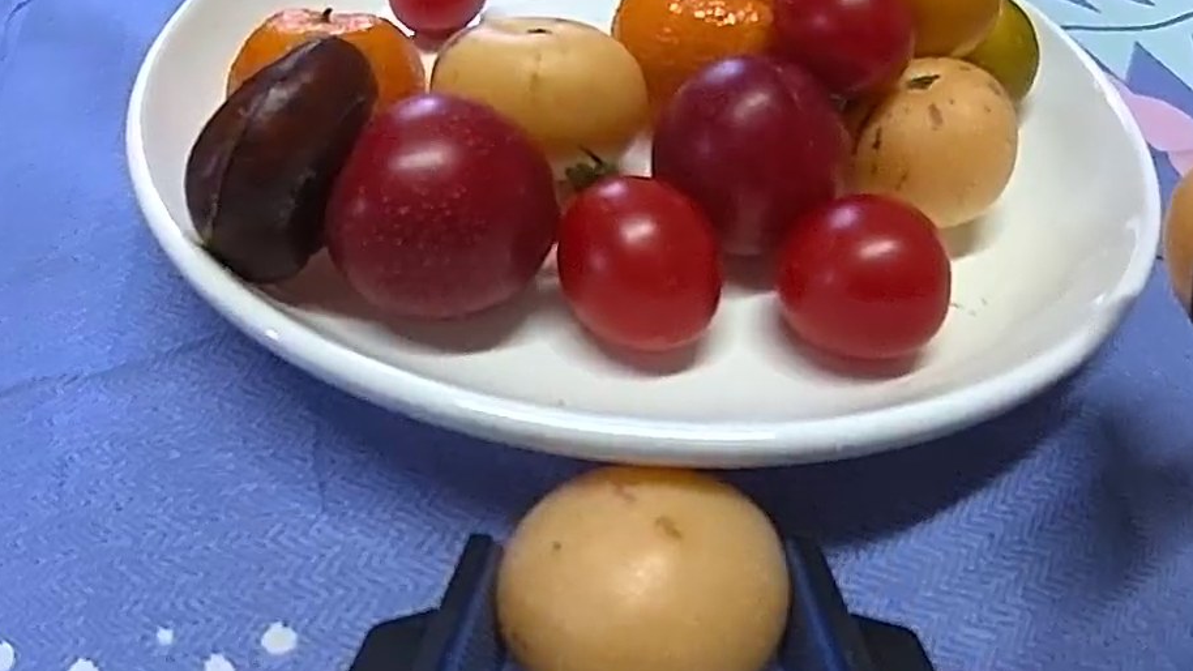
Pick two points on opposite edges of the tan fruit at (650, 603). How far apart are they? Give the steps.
Physical size ~ 4.1 cm
Opposite edges: (495, 603), (790, 603)
Size in pixels = 790 - 495 = 295 px
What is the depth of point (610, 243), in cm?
13.4
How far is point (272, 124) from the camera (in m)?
0.114
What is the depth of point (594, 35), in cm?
15.7
